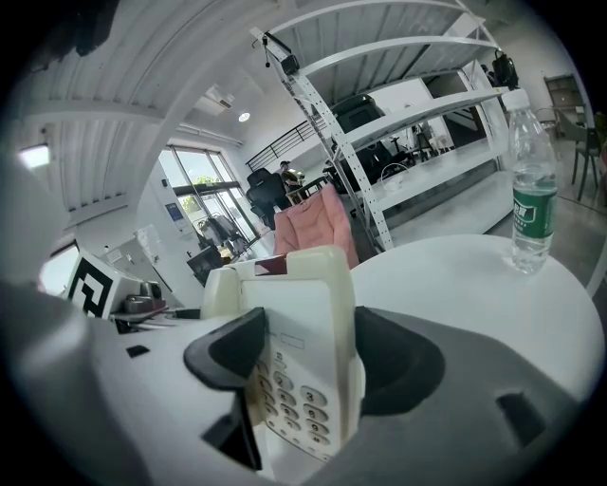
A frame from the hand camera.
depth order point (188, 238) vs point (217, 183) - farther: Point (217, 183).
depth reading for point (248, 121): 18.2 feet.
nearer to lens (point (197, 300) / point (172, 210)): Point (197, 300).
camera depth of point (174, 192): 9.9 feet.
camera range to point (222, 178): 17.3 feet.
